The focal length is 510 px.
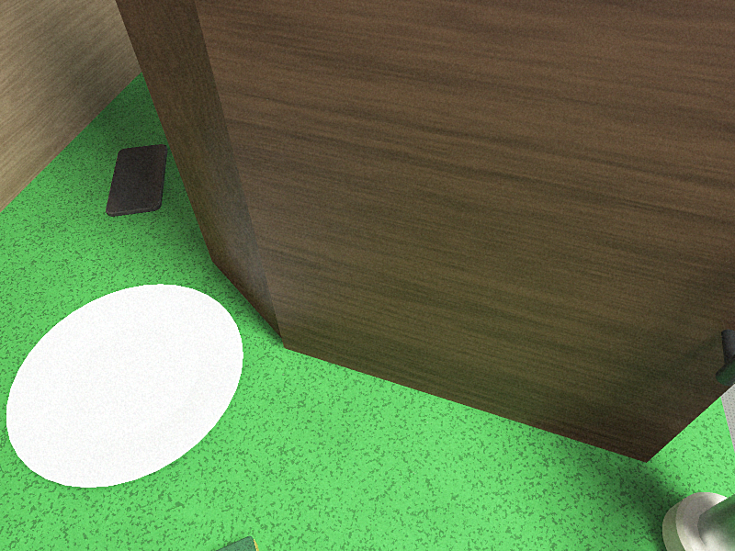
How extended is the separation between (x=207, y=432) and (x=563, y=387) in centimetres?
34.2

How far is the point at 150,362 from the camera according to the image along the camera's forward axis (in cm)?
57.0

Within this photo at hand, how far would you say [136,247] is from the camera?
692 mm

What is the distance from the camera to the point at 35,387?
54.2cm

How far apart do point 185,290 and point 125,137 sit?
15.64 inches

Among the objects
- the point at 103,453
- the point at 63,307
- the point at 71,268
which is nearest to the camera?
the point at 103,453

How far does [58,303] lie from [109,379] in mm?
150

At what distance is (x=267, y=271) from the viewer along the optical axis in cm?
47.5

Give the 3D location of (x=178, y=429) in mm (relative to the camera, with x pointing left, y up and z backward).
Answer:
(191, -155, -511)

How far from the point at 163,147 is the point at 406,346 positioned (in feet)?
1.888

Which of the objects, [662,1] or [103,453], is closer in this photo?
[662,1]

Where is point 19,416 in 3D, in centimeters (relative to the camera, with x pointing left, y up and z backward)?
(35.6, -14.4, -51.8)

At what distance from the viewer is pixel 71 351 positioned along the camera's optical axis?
57.5 cm

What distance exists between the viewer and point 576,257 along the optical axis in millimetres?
335

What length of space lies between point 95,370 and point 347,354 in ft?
0.933

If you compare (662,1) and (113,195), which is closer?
(662,1)

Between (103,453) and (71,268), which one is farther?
(71,268)

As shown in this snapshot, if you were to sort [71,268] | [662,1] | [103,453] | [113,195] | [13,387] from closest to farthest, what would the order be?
[662,1] → [103,453] → [13,387] → [71,268] → [113,195]

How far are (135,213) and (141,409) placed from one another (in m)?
0.322

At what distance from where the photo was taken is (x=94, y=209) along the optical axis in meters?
0.743

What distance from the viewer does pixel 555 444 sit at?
50.7 cm

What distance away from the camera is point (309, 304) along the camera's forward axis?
0.493 m

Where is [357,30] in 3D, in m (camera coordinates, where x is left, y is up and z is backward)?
(0.005, 0.132, -0.273)
